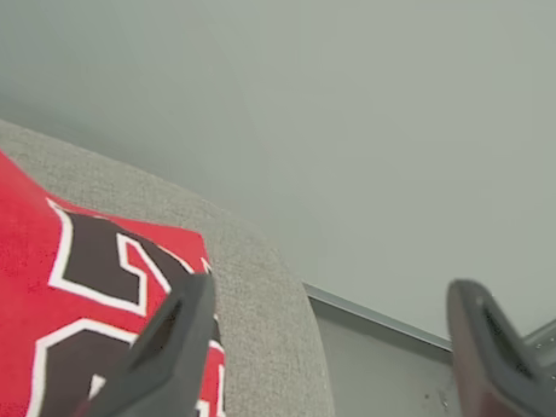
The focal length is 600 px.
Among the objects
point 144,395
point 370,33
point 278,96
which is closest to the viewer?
point 144,395

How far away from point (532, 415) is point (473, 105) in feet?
1.781

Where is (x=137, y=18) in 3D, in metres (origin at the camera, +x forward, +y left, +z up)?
(0.508, 0.112, 0.153)

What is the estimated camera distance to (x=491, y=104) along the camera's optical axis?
575mm

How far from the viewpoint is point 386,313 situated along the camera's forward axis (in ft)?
2.731

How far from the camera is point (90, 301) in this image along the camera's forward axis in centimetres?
19.5

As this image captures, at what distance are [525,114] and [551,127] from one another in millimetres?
37

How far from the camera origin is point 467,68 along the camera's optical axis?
21.44 inches

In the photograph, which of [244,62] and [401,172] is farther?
[401,172]

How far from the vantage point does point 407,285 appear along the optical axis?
31.40 inches

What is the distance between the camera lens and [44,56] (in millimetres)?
531

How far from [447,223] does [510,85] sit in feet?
0.641

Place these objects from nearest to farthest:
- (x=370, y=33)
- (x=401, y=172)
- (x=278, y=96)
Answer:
(x=370, y=33)
(x=278, y=96)
(x=401, y=172)

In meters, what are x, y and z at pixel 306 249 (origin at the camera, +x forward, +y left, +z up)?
(0.736, -0.036, -0.050)

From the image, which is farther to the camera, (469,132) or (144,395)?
(469,132)

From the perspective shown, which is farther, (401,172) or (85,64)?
(401,172)

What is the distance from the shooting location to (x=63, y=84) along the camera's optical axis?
0.551 metres

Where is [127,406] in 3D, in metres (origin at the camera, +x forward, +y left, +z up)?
(0.077, 0.019, -0.026)

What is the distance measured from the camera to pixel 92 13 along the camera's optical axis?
503 mm

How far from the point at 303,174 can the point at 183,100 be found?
0.488ft

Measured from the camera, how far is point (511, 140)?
0.606m

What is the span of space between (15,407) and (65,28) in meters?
0.413

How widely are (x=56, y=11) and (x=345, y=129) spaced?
0.889 ft
